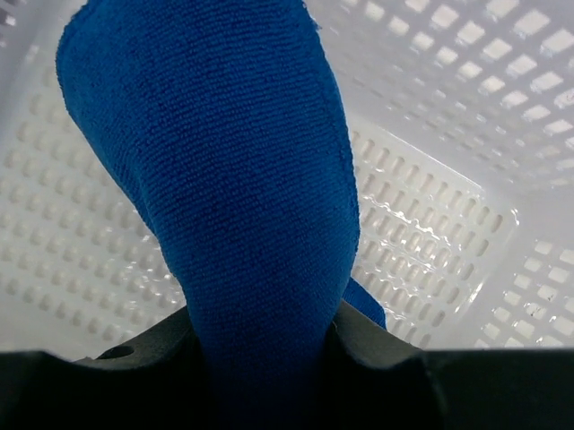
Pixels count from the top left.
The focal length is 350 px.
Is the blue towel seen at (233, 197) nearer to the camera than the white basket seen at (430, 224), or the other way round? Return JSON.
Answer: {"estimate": "blue towel"}
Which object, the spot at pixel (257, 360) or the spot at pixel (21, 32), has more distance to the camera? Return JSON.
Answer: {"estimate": "spot at pixel (21, 32)"}
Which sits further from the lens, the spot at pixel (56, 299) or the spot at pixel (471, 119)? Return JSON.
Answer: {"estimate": "spot at pixel (56, 299)"}
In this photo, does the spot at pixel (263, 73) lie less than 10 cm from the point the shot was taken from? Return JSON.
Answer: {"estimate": true}
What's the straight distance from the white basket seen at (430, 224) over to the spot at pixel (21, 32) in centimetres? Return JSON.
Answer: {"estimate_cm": 23.0}
